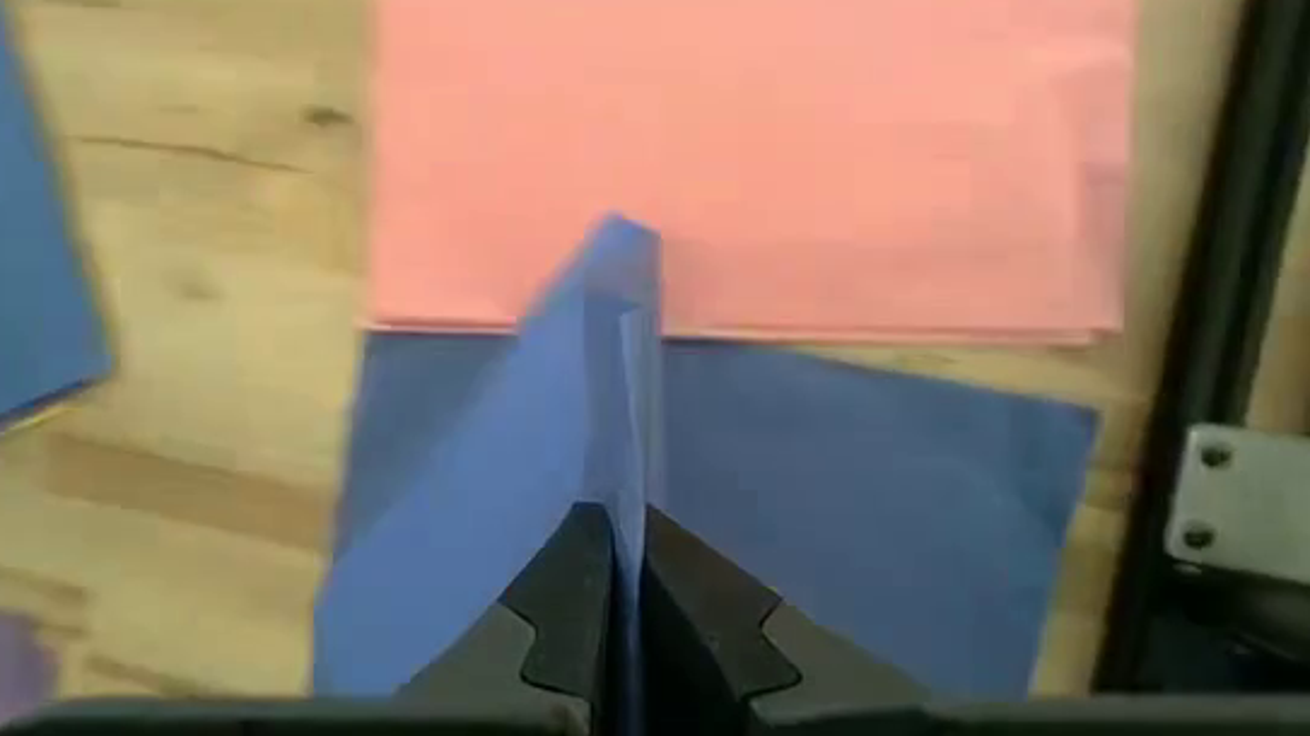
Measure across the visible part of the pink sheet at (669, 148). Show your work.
Actual span ≈ 31.0 cm
Edges: (377, 144), (1127, 156)
Span in pixels = √((1127 − 377)² + (156 − 144)²) = 750 px
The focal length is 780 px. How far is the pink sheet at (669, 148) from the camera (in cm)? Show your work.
Depth = focal length × actual span ÷ span in pixels = 780 × 31.0 ÷ 750 = 32.2 cm
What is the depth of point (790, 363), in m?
0.329
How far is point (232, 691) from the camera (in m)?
0.381
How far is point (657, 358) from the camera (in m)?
0.336
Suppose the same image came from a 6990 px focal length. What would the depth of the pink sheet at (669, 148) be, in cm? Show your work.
Depth = focal length × actual span ÷ span in pixels = 6990 × 31.0 ÷ 750 = 288.9 cm
